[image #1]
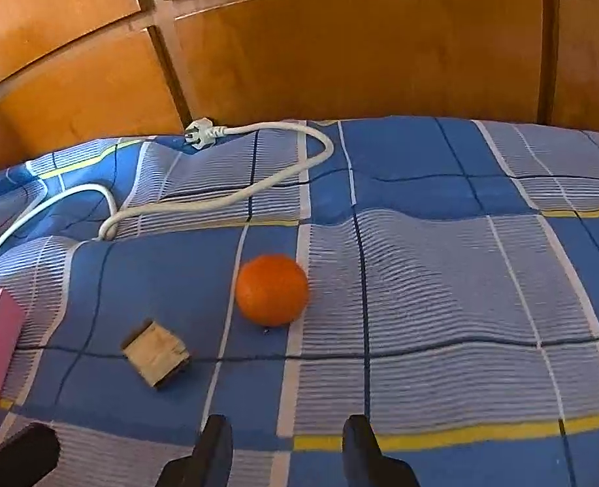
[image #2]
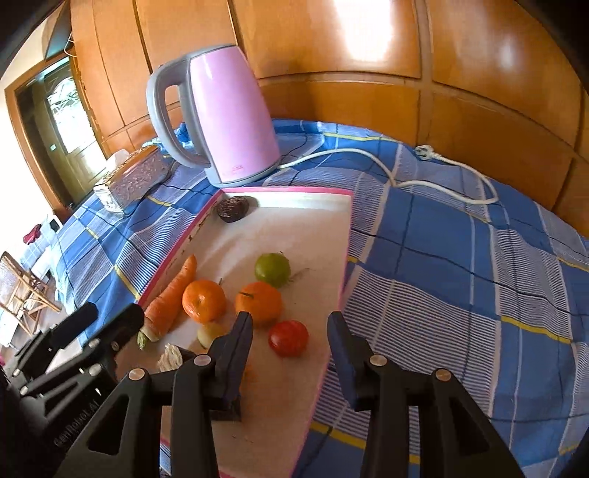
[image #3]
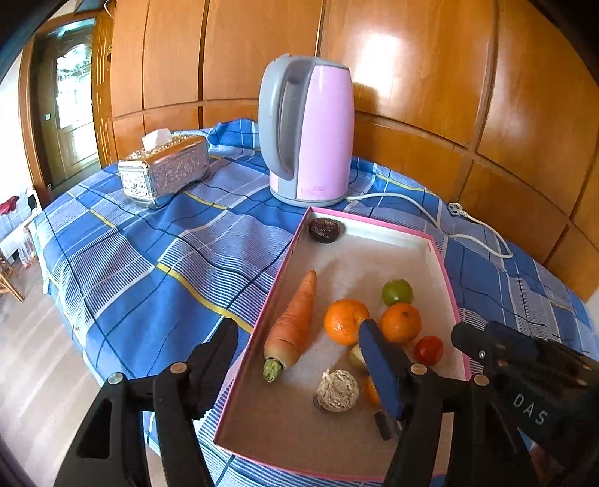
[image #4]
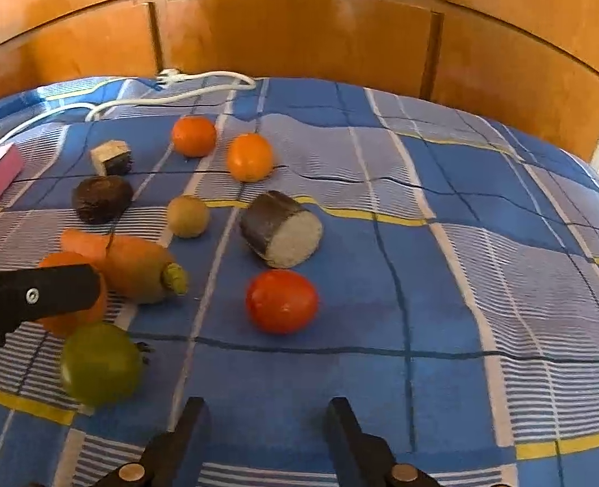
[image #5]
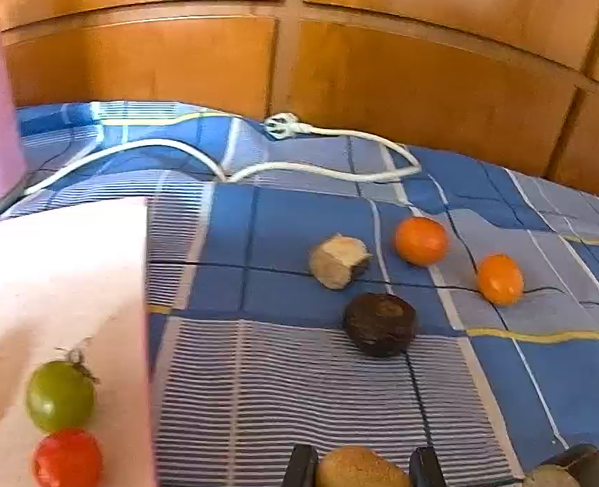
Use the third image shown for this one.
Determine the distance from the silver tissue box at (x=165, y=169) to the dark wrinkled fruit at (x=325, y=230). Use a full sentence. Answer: A string stretched from the silver tissue box at (x=165, y=169) to the dark wrinkled fruit at (x=325, y=230) would measure 12 inches.
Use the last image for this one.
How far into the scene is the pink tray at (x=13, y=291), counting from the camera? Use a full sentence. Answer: The camera is separated from the pink tray at (x=13, y=291) by 10 inches.
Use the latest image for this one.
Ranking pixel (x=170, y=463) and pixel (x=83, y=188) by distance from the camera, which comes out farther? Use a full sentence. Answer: Seen from the camera, of pixel (x=170, y=463) and pixel (x=83, y=188) the further one is pixel (x=83, y=188).
